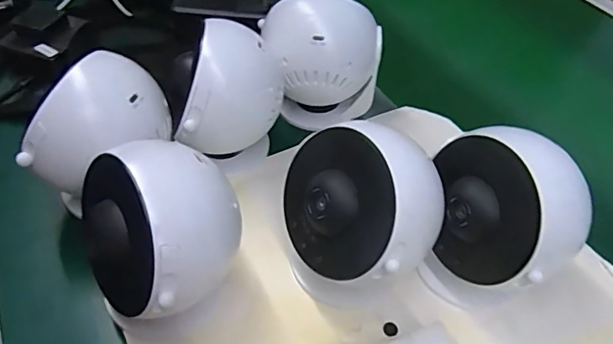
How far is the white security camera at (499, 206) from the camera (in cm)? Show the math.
Edge pixels: (496, 126), (496, 305)
Real size ≈ 12.3 cm
Size in pixels = 305 − 126 = 179 px
Focal length ≈ 500 px
Distance = focal length × real size ÷ size in pixels = 500 × 12.3 ÷ 179 = 34.4 cm
